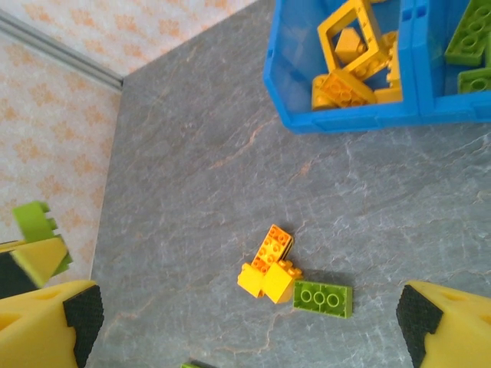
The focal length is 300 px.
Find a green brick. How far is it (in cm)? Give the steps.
Position in the image: (327, 299)
Edge pixels: (294, 295), (352, 303)
Span in pixels = √((352 - 294)² + (303 - 295)²) = 59 px
Real span ≈ 6.6 cm
Distance from the camera = focal length × real span / span in pixels = 300 × 6.6 / 59 = 33.6 cm
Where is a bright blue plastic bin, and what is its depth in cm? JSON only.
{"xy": [295, 60], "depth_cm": 37.8}
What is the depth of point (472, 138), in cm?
30.0
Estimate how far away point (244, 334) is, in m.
0.406
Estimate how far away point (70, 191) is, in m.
0.747
